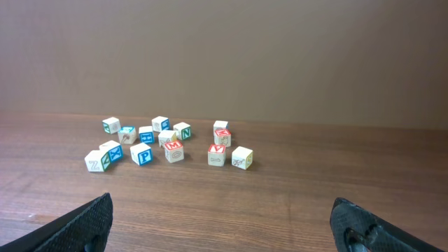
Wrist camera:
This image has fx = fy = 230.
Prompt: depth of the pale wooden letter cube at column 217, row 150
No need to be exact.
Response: The camera is 44 centimetres from the pale wooden letter cube at column 217, row 150.

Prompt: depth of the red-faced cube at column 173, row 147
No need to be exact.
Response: The camera is 45 centimetres from the red-faced cube at column 173, row 147.

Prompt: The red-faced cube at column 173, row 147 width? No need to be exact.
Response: Somewhere near 3 centimetres.

